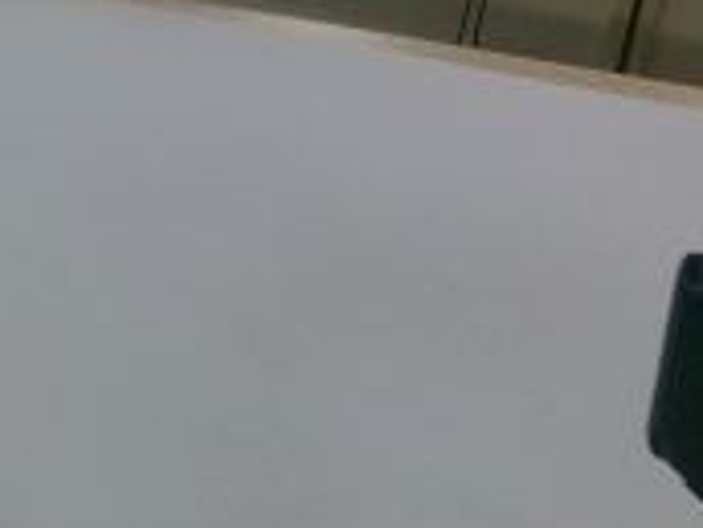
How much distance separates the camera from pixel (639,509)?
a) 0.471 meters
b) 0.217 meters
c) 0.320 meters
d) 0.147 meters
b
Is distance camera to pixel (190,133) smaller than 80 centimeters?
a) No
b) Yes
b
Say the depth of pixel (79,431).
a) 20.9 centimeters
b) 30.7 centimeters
a
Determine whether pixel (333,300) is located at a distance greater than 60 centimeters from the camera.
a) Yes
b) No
b
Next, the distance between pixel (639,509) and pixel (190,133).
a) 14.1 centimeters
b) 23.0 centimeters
b
